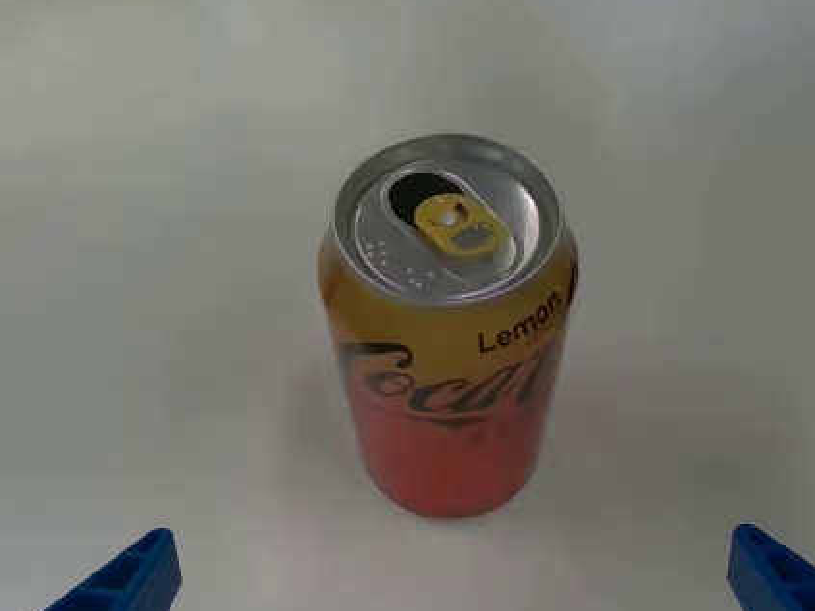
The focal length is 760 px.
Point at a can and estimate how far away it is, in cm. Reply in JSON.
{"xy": [447, 297], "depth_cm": 16.9}
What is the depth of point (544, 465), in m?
0.274
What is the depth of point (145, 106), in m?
0.388
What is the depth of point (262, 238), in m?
0.336
